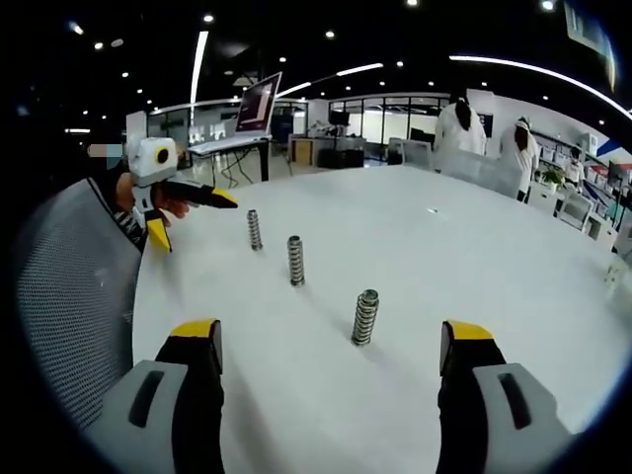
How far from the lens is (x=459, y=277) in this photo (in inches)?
9.26

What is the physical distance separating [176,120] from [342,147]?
464.1 cm

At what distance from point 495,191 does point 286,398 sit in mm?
1164

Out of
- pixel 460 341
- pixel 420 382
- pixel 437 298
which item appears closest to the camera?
pixel 460 341

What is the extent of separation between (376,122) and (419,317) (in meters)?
5.92

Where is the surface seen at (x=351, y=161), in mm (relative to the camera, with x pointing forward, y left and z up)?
(5044, -679, 1815)

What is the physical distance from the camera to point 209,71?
3.28 meters

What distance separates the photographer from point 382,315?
19.0cm

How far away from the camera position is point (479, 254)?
0.941 ft

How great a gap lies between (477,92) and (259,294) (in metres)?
5.32

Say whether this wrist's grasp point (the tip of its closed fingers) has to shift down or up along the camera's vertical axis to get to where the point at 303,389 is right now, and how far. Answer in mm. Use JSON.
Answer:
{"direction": "down", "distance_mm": 53}

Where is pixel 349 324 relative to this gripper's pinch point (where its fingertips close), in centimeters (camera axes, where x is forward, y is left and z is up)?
(5.7, -1.9, -2.4)

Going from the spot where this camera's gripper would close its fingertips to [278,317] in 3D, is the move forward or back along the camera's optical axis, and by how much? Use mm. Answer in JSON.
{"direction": "forward", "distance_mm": 63}

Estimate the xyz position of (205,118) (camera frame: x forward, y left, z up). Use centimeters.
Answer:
(438.5, 320.0, 309.6)

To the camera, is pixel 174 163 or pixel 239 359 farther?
pixel 174 163

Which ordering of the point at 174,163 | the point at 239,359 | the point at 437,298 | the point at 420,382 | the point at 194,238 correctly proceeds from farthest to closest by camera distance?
the point at 194,238
the point at 174,163
the point at 437,298
the point at 239,359
the point at 420,382

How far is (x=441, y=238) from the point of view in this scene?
1.111 ft

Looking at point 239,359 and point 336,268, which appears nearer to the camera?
point 239,359

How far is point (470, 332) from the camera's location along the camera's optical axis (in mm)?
70

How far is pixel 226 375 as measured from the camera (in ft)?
0.41

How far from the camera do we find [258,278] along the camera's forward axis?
0.24 metres

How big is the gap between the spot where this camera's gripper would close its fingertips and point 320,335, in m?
0.05

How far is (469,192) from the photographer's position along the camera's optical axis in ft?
2.33

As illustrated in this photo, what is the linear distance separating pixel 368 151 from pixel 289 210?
5422 mm

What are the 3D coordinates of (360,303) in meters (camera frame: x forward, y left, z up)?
(0.140, -0.026, -0.049)

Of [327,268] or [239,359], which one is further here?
[327,268]
